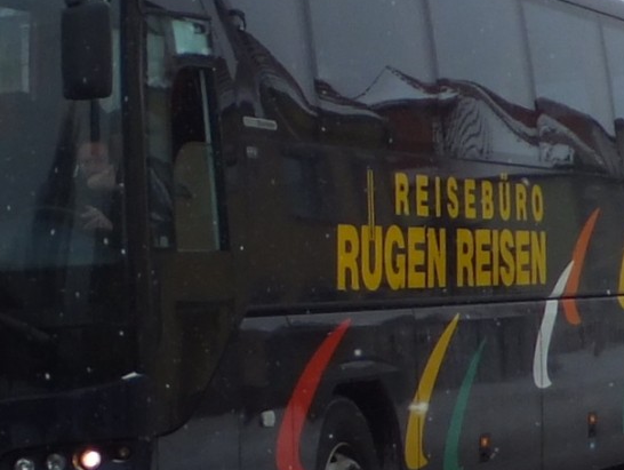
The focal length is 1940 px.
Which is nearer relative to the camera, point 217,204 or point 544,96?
point 217,204

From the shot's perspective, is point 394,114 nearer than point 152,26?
No

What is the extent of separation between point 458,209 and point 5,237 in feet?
12.4

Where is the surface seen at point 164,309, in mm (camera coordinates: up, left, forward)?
(-293, 583, 7632)

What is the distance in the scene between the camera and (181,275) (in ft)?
25.6

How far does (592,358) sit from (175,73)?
546 centimetres

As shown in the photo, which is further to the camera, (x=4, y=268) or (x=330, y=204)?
(x=330, y=204)

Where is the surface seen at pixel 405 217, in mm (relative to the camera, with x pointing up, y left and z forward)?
(89, -480, 10099)

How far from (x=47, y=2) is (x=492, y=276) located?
4208 millimetres

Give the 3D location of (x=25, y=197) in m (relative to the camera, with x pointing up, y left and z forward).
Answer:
(0.15, 1.13, 7.59)

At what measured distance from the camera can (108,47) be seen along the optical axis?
7.25 m

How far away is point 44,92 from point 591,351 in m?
5.91

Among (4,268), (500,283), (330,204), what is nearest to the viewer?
(4,268)

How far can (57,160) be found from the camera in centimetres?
760

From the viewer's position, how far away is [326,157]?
9238mm

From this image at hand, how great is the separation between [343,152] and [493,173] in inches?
83.7

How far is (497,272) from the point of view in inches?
445

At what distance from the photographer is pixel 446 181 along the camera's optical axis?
10672 mm

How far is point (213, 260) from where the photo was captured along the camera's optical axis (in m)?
8.06

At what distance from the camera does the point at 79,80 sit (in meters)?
7.18

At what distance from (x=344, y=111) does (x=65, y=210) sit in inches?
89.2

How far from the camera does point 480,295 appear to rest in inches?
434

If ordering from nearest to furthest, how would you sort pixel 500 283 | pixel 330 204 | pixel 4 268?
pixel 4 268
pixel 330 204
pixel 500 283
